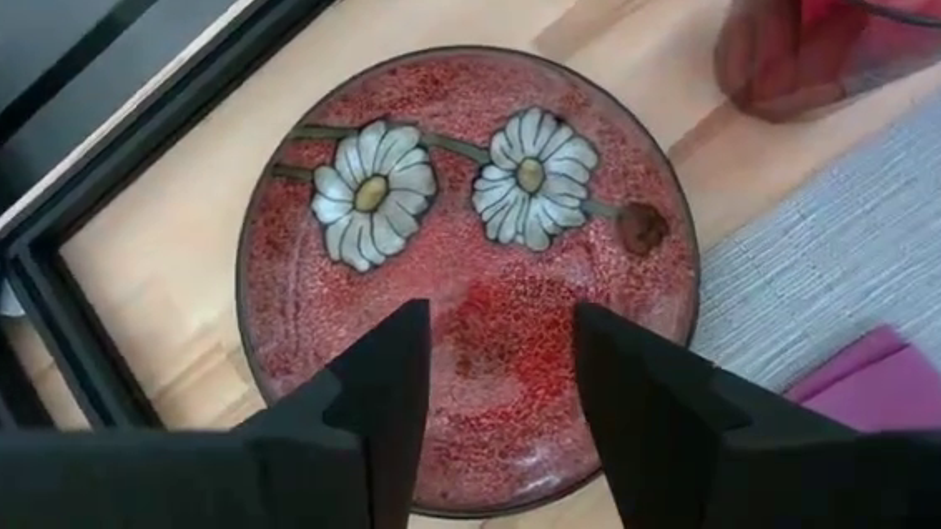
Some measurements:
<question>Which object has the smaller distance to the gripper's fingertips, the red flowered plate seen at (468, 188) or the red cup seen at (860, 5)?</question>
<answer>red cup</answer>
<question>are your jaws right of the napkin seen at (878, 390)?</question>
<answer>no</answer>
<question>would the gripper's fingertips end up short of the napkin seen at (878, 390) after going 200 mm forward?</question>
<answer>no</answer>
